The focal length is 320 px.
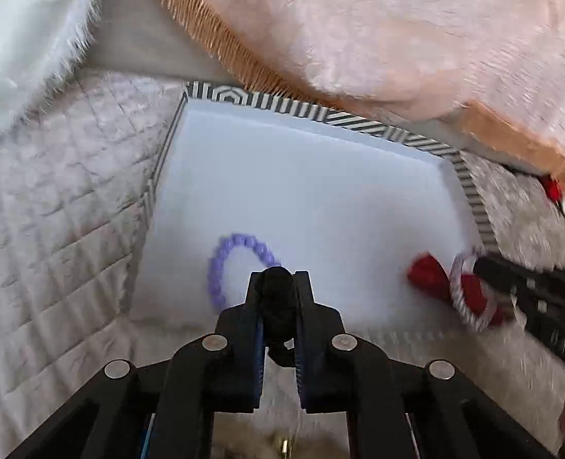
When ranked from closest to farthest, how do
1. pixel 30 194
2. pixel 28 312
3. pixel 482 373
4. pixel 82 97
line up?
pixel 28 312, pixel 30 194, pixel 482 373, pixel 82 97

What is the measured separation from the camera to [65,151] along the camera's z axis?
0.247 m

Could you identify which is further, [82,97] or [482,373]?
[82,97]

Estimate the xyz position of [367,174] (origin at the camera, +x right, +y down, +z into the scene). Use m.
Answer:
(0.090, -0.057, 0.323)

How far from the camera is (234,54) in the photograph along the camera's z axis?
1.043 ft

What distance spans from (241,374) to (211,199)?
0.656ft

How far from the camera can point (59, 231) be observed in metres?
0.211

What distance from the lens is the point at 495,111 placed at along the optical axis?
0.338m

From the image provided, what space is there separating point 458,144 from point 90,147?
48.2 cm

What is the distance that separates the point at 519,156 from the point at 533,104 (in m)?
0.098

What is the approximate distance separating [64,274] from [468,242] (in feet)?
1.291

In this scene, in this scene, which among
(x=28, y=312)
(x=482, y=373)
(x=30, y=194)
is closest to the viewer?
(x=28, y=312)

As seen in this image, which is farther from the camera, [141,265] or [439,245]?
[439,245]

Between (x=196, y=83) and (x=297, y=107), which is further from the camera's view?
(x=297, y=107)

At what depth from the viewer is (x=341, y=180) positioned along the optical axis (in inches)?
12.12

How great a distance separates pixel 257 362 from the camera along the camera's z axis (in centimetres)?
8.0

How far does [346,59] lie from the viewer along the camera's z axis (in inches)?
11.51

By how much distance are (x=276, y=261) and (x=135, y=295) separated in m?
0.110

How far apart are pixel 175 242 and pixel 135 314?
2.49 inches

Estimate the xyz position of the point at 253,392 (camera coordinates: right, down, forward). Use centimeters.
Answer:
(-0.7, 4.0, 7.0)

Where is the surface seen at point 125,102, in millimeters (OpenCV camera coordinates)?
(-179, -140, 305)

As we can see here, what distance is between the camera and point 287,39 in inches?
10.29

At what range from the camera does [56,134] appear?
252mm
